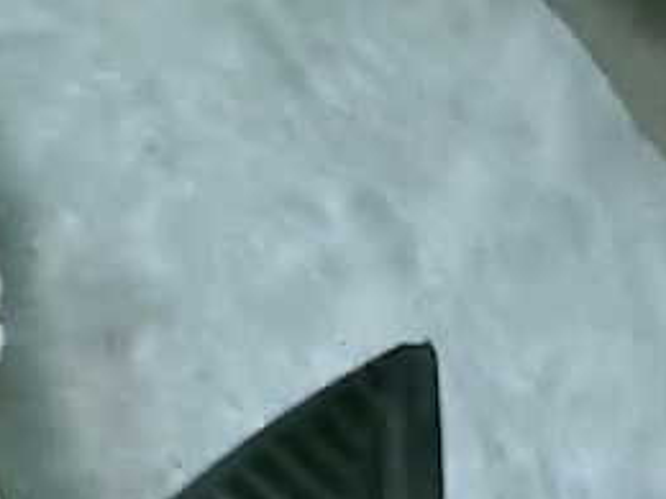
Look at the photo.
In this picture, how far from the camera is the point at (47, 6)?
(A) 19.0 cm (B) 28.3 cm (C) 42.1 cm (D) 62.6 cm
A
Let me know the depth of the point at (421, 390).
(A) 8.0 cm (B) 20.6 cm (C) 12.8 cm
C
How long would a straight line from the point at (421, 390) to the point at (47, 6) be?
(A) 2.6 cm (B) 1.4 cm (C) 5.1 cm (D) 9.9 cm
D
